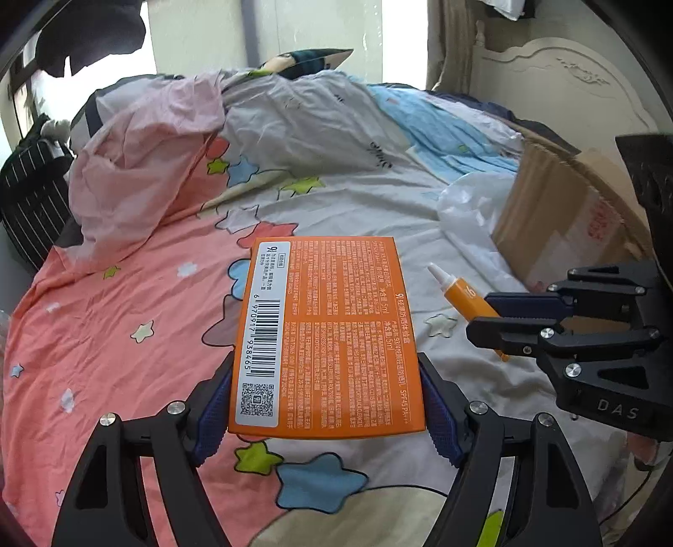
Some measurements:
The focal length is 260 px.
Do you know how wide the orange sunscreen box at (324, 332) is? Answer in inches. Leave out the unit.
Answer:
2.9
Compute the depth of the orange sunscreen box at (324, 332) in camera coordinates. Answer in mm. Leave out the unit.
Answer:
104
